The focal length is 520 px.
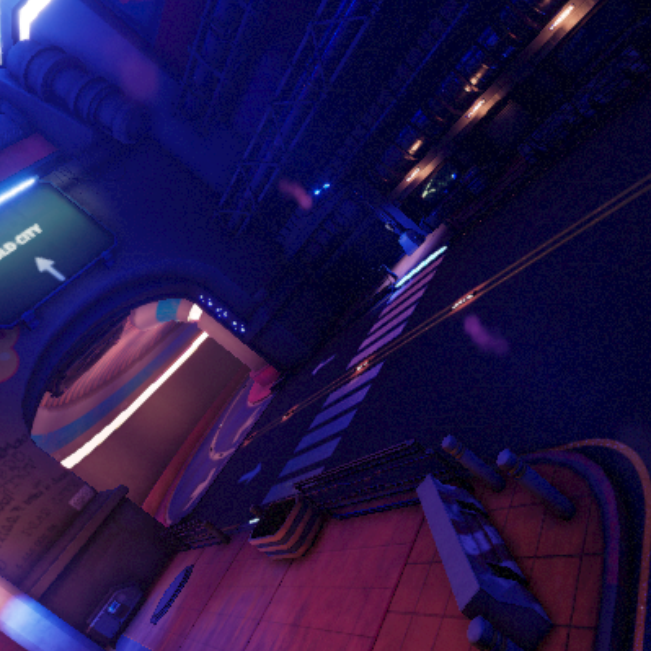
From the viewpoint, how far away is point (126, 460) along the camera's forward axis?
53.6 m

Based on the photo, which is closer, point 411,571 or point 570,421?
point 570,421

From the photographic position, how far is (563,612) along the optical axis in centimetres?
549

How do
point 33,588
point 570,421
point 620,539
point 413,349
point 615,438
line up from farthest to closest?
point 33,588, point 413,349, point 570,421, point 615,438, point 620,539

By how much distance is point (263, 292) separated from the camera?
114 ft

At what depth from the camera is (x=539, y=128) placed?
17658mm

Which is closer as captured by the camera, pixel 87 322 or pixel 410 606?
pixel 410 606

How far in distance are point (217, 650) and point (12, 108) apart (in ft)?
111

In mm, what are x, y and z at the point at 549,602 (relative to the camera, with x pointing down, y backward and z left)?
(2863, -5723, -2377)

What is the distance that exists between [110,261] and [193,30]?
15032mm

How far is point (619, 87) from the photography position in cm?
1518

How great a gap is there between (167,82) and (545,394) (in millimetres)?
33791

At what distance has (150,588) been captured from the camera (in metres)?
25.7

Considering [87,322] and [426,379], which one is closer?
[426,379]

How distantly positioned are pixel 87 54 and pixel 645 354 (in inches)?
1494

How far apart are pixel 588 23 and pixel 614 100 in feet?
15.0

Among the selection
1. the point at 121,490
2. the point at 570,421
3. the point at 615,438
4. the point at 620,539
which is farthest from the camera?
the point at 121,490

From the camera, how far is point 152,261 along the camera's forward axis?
32249 millimetres

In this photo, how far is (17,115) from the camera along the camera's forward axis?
33443 millimetres

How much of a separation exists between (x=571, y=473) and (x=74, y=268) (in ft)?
94.5

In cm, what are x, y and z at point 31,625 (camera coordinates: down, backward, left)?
(1044, -2150, 1029)

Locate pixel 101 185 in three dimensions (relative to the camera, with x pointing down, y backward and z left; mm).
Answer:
(-8803, -32597, 13541)

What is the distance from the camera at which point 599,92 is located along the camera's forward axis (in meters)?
15.7
